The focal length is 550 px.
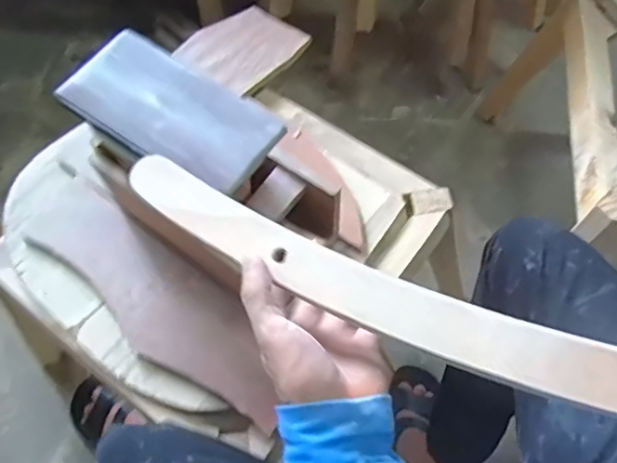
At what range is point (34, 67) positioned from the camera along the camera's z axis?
56.69 inches

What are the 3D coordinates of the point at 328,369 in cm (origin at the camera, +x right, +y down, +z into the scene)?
(1.2, 8.6, 34.4)

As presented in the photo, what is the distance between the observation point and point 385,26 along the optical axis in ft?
4.541

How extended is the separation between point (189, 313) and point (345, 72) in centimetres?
82.4

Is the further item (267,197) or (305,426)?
(267,197)

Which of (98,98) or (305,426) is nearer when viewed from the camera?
(305,426)

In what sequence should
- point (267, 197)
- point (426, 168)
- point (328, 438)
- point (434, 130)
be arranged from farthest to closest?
point (434, 130) > point (426, 168) > point (267, 197) > point (328, 438)

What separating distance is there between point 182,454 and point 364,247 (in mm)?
317

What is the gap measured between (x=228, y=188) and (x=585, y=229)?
47.7 cm

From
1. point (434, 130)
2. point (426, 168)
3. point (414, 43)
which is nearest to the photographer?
point (426, 168)

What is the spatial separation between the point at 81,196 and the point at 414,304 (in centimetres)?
53.0

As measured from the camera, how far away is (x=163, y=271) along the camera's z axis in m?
0.666

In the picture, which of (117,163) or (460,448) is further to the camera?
(460,448)

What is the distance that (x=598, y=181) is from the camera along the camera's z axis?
747 mm

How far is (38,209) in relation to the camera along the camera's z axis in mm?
725

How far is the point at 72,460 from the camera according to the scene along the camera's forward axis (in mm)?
936

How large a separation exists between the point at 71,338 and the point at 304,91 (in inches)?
31.96

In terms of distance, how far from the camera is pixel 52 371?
1.013 m

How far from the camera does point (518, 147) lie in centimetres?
112.5

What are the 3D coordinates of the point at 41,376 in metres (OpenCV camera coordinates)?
(-0.513, 0.278, 1.059)

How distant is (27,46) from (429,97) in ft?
3.445

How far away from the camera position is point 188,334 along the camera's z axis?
624 mm

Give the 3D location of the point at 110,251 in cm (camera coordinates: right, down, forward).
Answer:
(-24.6, 2.5, 68.4)
